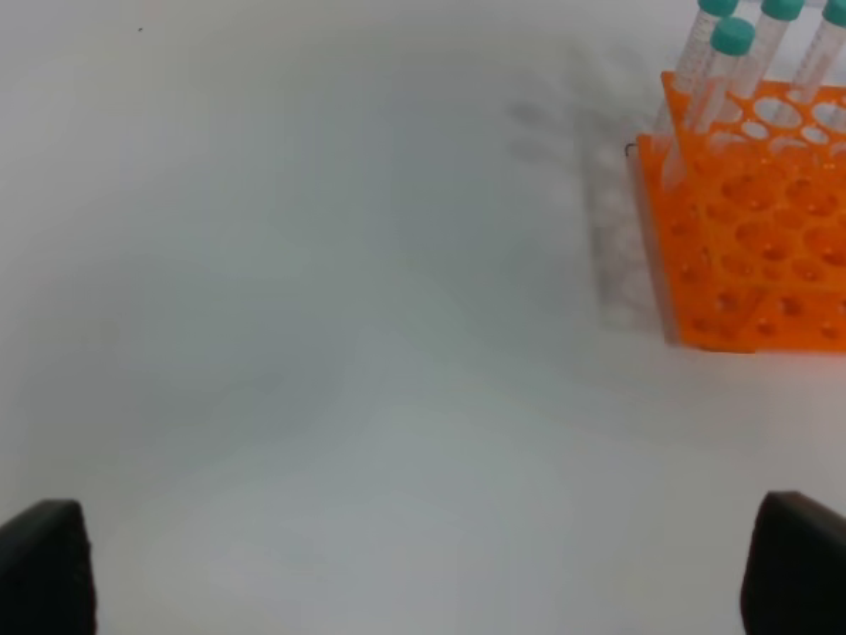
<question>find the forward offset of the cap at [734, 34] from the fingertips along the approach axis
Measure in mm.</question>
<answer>The cap at [734, 34] is 386 mm ahead.</answer>
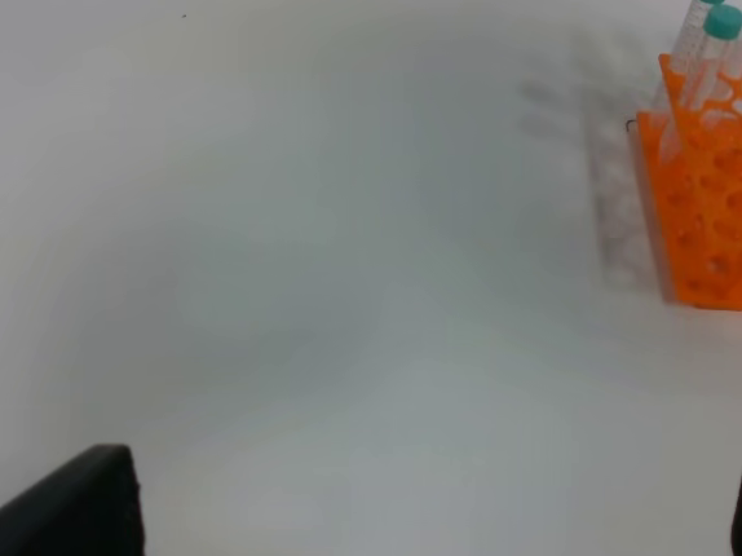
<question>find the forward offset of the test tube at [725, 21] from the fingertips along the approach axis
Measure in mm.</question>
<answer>The test tube at [725, 21] is 387 mm ahead.</answer>
